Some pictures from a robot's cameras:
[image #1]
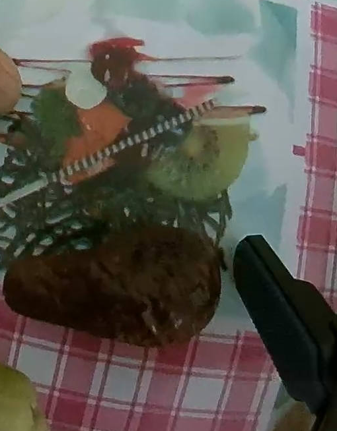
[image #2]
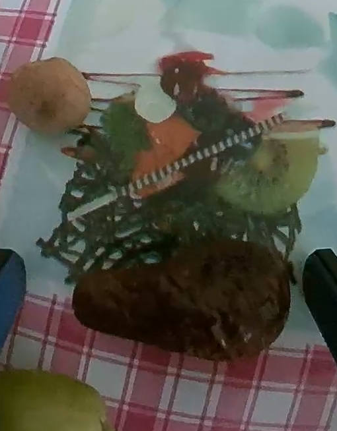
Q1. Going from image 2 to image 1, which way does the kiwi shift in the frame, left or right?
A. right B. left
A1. B. left

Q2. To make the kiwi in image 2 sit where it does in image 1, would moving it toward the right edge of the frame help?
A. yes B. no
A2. B. no

